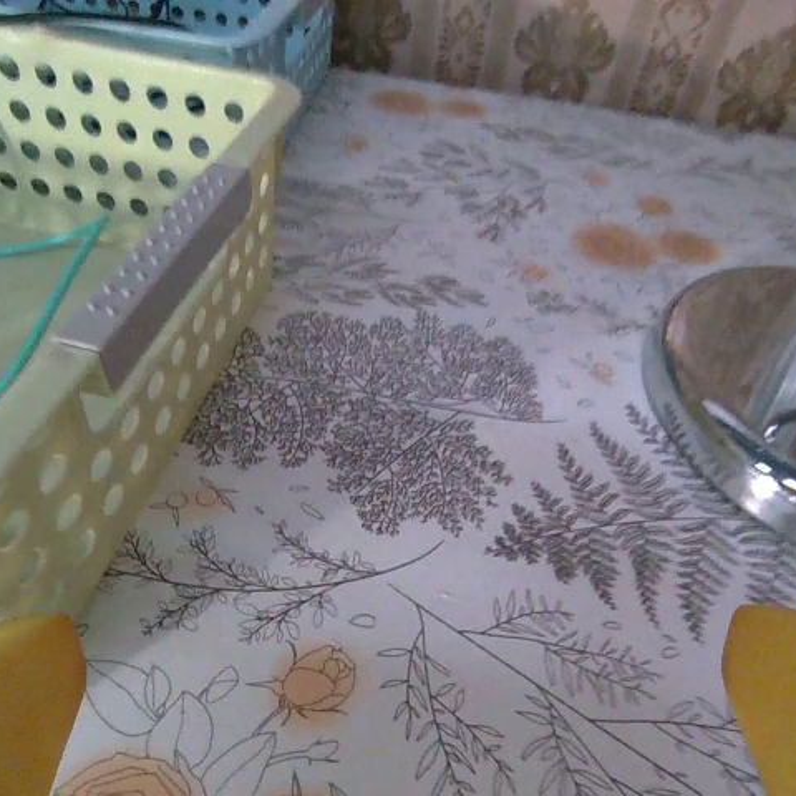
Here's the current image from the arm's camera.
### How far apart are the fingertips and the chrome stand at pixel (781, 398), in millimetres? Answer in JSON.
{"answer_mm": 201}

